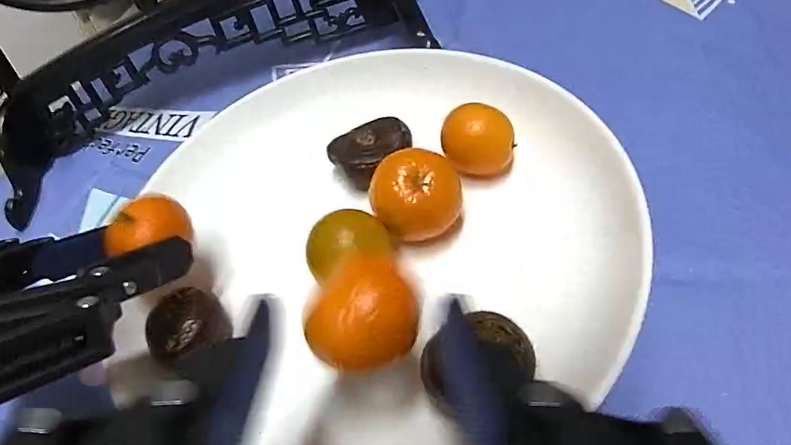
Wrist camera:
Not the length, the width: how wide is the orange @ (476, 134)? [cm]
3.5 cm
